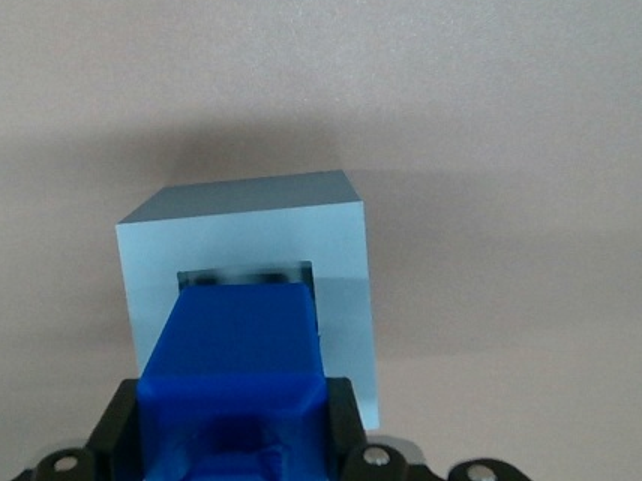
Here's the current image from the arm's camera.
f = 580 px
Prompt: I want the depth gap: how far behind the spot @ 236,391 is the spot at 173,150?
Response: about 0.133 m

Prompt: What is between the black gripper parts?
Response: A bright blue piece with a smooth, shiny surface is between them.

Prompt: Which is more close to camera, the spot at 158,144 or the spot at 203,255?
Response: the spot at 203,255

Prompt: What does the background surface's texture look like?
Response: It looks plain and greyish-beige, with a fine grain and soft shadows.

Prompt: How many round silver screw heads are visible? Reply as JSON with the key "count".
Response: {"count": 3}

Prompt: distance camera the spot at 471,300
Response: about 0.305 m

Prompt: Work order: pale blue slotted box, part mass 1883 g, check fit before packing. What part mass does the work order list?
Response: The work order lists a part mass of 1883 g.

